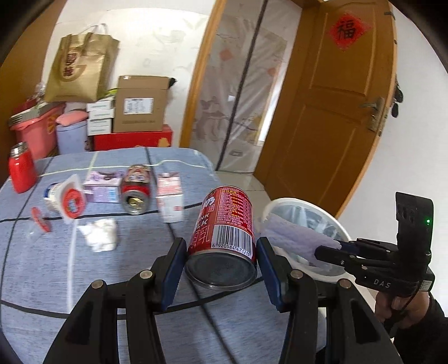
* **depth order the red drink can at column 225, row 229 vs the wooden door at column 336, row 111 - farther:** the wooden door
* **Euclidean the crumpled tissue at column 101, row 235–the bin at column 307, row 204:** 0.447 metres
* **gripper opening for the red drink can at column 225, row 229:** 0.045 metres
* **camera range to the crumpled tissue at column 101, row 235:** 0.167 metres
